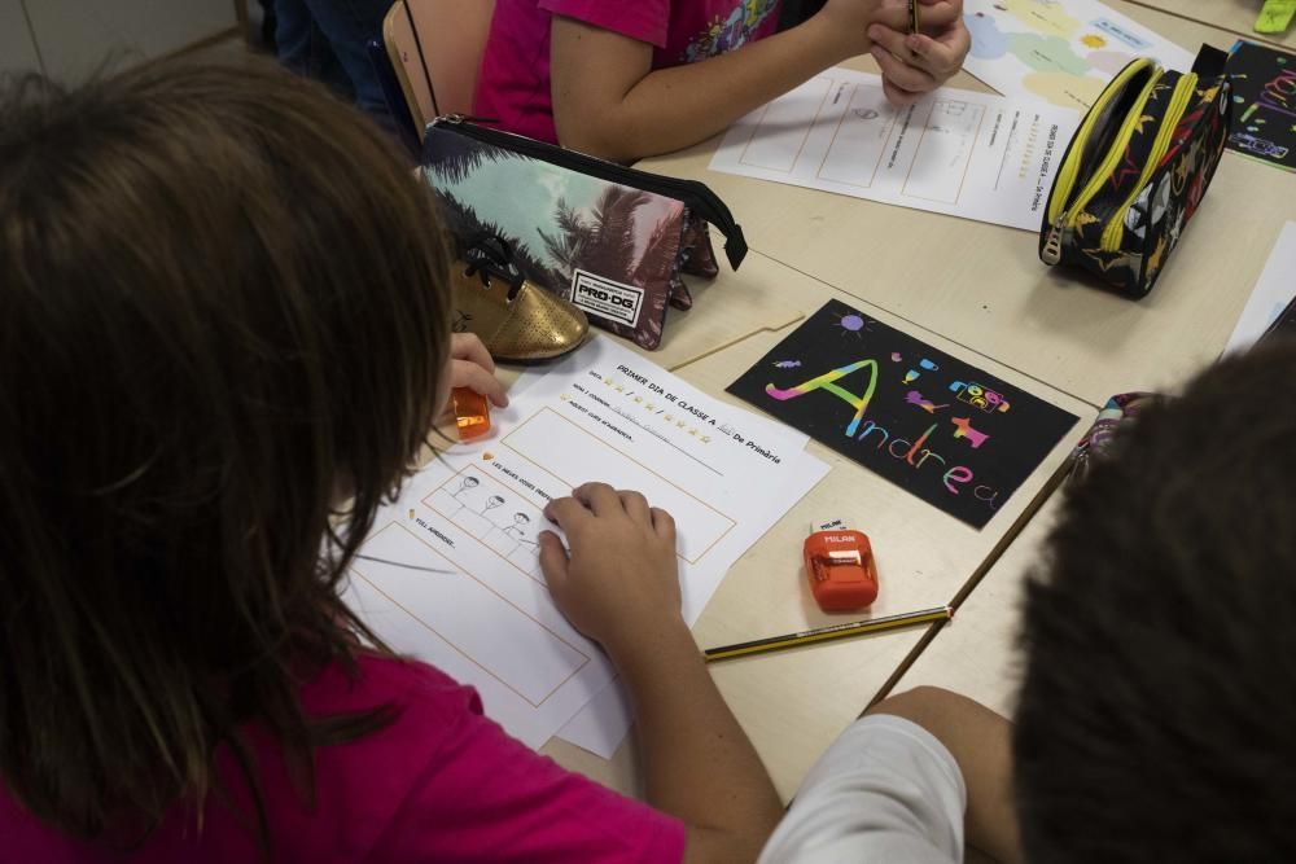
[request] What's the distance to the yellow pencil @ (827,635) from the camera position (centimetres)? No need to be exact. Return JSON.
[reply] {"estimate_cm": 95}
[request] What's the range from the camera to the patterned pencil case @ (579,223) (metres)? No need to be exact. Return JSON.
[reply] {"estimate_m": 1.13}
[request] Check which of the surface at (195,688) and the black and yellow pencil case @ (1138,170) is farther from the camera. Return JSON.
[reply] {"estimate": "black and yellow pencil case @ (1138,170)"}
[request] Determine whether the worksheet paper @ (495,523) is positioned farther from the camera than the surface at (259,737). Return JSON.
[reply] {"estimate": true}
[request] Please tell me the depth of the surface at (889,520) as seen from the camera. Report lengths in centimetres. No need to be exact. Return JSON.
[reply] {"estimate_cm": 101}
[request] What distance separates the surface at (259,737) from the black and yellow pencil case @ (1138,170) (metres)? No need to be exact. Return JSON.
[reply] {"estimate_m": 0.69}
